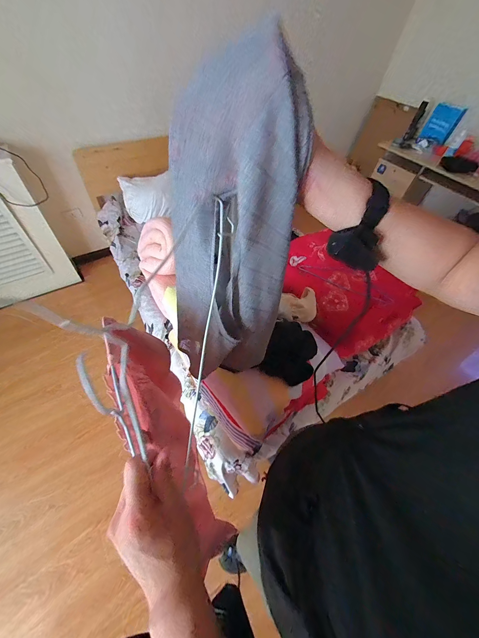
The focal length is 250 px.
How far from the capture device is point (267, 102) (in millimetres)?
230

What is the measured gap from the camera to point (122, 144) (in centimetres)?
156.2

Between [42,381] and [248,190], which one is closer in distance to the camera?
[248,190]

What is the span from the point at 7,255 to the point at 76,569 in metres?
1.737

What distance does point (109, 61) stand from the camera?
1304mm

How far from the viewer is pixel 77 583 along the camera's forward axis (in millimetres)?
1034

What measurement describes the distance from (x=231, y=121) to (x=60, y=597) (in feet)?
5.651

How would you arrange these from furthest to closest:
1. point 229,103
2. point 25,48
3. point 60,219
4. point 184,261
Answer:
point 60,219, point 25,48, point 184,261, point 229,103

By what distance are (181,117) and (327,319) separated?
2.911 ft

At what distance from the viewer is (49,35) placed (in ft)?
3.961

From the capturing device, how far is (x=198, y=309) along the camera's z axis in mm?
435

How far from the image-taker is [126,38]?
1.242m

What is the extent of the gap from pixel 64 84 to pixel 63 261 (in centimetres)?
101.5

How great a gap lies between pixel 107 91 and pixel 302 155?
182.5 centimetres

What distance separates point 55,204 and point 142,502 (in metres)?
2.087

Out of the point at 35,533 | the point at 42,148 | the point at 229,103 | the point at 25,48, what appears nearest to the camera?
the point at 229,103

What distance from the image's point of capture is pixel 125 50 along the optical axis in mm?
1277

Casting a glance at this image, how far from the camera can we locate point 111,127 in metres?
1.575

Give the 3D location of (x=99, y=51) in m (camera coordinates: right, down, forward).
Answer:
(-0.725, -1.391, 1.265)

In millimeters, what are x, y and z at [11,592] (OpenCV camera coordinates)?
(-937, 1124, 1000)

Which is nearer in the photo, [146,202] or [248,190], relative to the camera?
[248,190]

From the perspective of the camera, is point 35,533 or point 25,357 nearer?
point 35,533

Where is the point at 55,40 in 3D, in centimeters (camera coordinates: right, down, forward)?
(-92.7, -140.2, 121.9)
